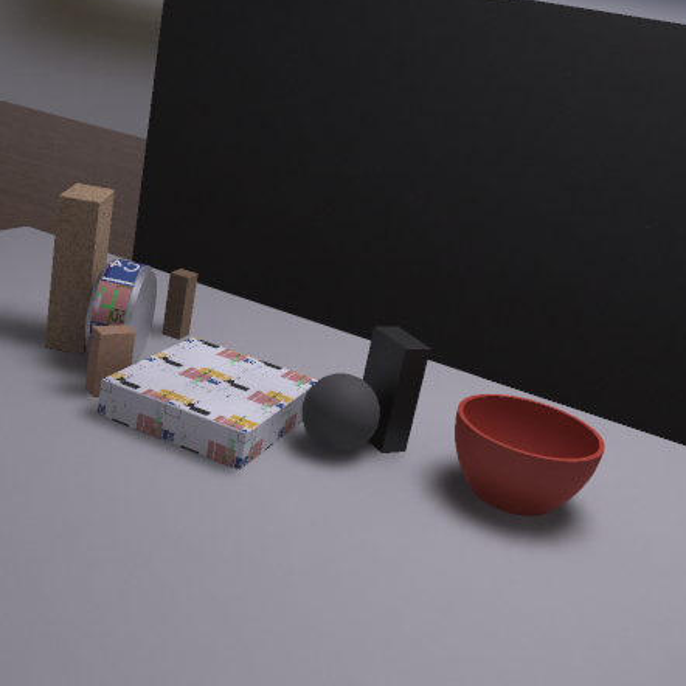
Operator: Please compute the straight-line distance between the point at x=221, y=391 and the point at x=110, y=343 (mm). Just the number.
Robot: 90
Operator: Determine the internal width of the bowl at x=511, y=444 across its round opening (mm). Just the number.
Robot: 95
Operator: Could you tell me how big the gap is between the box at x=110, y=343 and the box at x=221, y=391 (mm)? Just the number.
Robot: 5
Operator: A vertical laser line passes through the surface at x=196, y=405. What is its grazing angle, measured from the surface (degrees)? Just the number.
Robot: 88
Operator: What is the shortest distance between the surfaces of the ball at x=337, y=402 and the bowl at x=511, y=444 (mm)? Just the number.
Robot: 54
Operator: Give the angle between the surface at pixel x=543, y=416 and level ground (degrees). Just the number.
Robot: 84
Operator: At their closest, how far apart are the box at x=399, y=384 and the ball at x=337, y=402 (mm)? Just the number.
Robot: 4
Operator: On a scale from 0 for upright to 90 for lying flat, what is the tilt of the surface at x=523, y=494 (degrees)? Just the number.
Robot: 25
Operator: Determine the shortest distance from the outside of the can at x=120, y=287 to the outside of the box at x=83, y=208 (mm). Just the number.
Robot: 11
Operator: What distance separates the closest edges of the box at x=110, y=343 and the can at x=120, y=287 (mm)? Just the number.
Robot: 5
